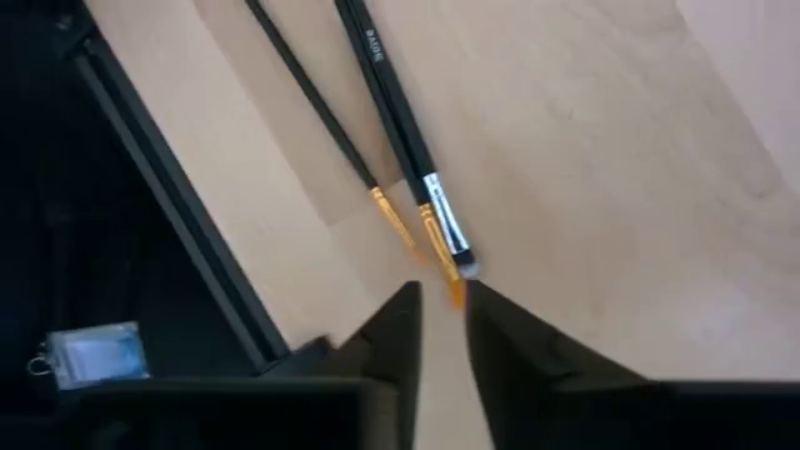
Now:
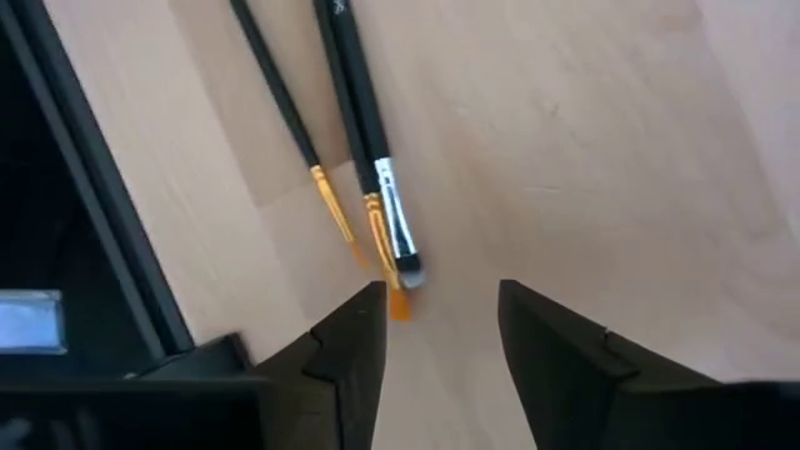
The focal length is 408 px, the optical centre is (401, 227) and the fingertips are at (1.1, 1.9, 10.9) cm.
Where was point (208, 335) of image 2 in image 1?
[300, 341]
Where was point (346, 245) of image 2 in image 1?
[409, 249]
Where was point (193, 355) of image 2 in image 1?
[290, 359]
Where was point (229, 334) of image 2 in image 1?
[319, 337]
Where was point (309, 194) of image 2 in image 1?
[371, 211]
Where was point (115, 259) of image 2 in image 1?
[213, 286]
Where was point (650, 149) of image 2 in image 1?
[655, 136]
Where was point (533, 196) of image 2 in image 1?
[560, 187]
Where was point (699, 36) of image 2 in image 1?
[683, 36]
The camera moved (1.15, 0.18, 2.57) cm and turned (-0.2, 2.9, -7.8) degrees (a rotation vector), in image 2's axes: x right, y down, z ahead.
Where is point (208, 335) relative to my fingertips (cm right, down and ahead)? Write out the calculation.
Match in image 1: (300, 341)
Lens distortion: small
Corrected for the turn = (300, 341) rotated by (0.2, -2.9, 7.8) degrees = (263, 325)
Parallax in x = 263 - 208 = 55 px
Pixels from centre = 263 - 401 = -138 px
Depth = (focal length · move right - pixels from centre · move ahead) / parallax = (408 · 1.15 - (-138) · 2.57) / 55 = (469.2 - (-354.66)) / 55 = 823.86 / 55 = 15.0 cm
Right of the camera = (x - centre x) · depth / focal length = (208 - 401) · 15.0 / 408 = -7.1 cm
Down from the camera = (y - centre y) · depth / focal length = (335 - 227) · 15.0 / 408 = 4.0 cm
From the fingertips = (right, down, depth) - fingertips = (-7.1, 4.0, 15.0) - (1.1, 1.9, 10.9) = (-8.2, 2.1, 4.1) cm
If I closed now, would that point be between the fingertips? no
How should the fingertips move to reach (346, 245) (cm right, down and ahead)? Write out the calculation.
Match in image 1: (409, 249)
Lens distortion: small
Corrected for the turn = (409, 249) rotated by (0.2, -2.9, 7.8) degrees = (385, 247)
Parallax in x = 385 - 346 = 39 px
Pixels from centre = 385 - 401 = -16 px
Depth = (focal length · move right - pixels from centre · move ahead) / parallax = (408 · 1.15 - (-16) · 2.57) / 39 = (469.2 - (-41.12)) / 39 = 510.32 / 39 = 13.1 cm
Right of the camera = (x - centre x) · depth / focal length = (346 - 401) · 13.1 / 408 = -1.8 cm
Down from the camera = (y - centre y) · depth / focal length = (245 - 227) · 13.1 / 408 = 0.6 cm
From the fingertips = (right, down, depth) - fingertips = (-1.8, 0.6, 13.1) - (1.1, 1.9, 10.9) = (-2.9, -1.3, 2.2) cm
If I closed now, would that point be between the fingertips? no
